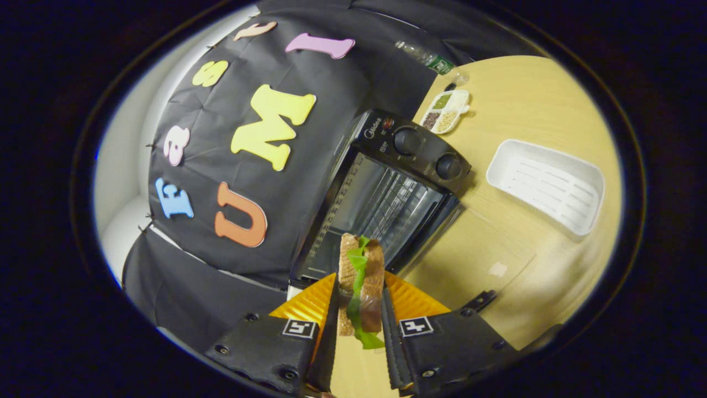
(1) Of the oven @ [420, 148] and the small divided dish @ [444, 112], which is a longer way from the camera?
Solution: The small divided dish.
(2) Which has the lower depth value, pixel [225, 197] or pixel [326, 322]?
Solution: Pixel [326, 322].
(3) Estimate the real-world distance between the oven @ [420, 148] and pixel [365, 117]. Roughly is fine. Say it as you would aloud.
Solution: Eighty millimetres.
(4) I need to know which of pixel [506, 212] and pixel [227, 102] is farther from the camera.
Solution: Pixel [227, 102].
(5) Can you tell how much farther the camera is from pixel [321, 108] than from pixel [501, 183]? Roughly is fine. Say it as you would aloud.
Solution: Three hundred seventy-eight millimetres.
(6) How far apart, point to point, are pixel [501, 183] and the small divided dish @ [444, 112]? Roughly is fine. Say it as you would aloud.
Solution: Two hundred seventy-eight millimetres.
